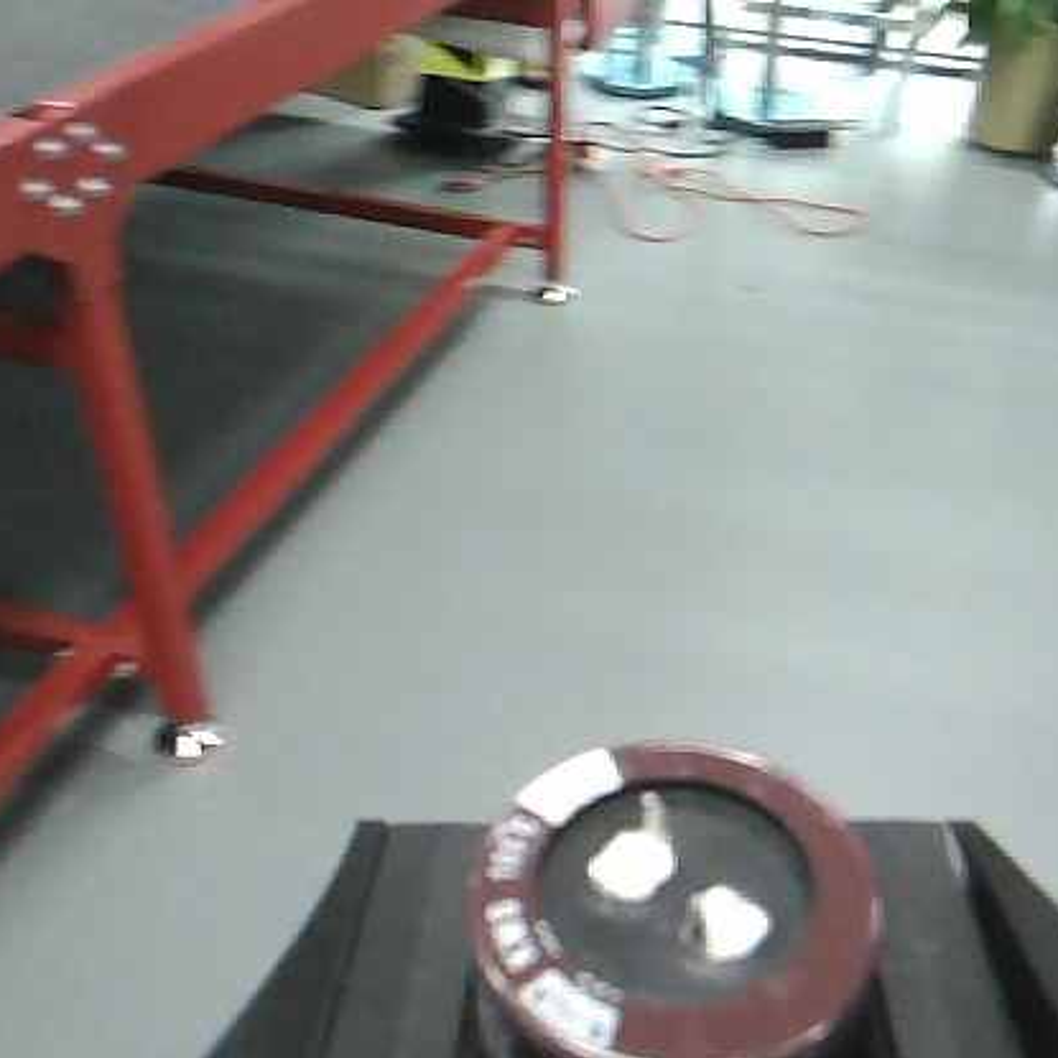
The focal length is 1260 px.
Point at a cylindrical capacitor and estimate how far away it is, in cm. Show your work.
Position in the image: (679, 911)
Edges: (480, 984), (868, 984)
Span in the image = 868 − 480 = 388 px
True span ≈ 3.0 cm
Distance from the camera = focal length × true span ÷ span in the image = 1260 × 3.0 ÷ 388 = 9.7 cm
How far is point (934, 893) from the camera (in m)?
0.112
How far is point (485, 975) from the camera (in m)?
0.097
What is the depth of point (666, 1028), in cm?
9.5
